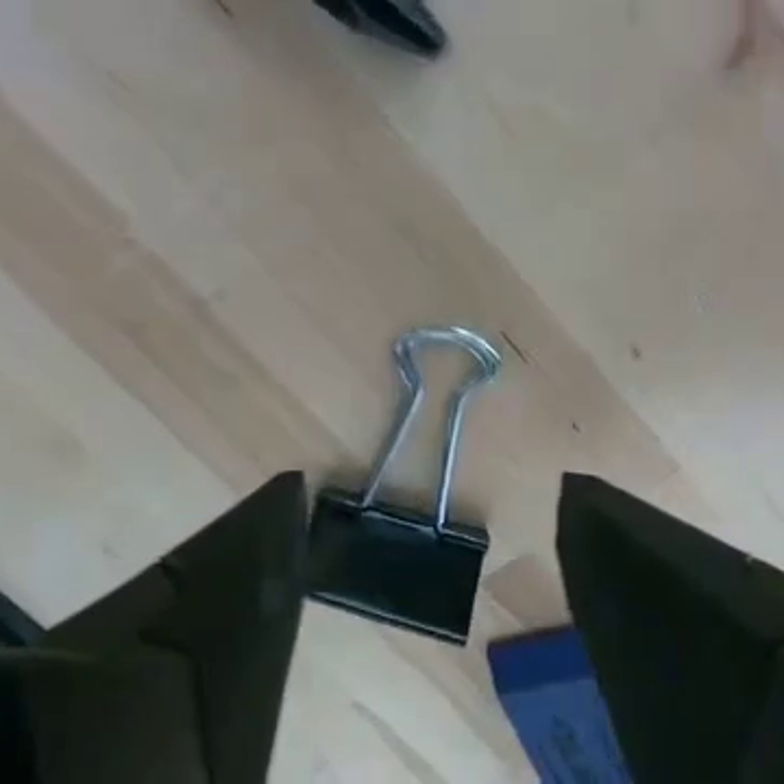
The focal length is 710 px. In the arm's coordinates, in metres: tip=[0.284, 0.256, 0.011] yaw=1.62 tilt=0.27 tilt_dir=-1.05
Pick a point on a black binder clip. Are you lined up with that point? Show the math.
Black binder clip: at (397, 565)
Spot straight below the gripper: (461, 448)
Gap right in the image ≈ -0.010 m
Gap up in the image ≈ -0.021 m
Image right, in the arm's axes = (cos(yaw), sin(yaw)) = (cos(1.62), sin(1.62)) = (-0.049, 0.999)
Image up, in the arm's axes = (-sin(yaw), cos(yaw)) = (-0.999, -0.049)
Move = gap right × image right + gap up × image up = -0.010 × (-0.049, 0.999) + (-0.021) × (-0.999, -0.049) = (0.021, -0.009) m
New position = tip + move = (0.284, 0.256) + (0.021, -0.009) = (0.305, 0.247) m
Distance to move = √(0.021² + (-0.009)²) = 0.023 m
Lined up (within 0.02 m)? 0.023 ≥ 0.02, so no
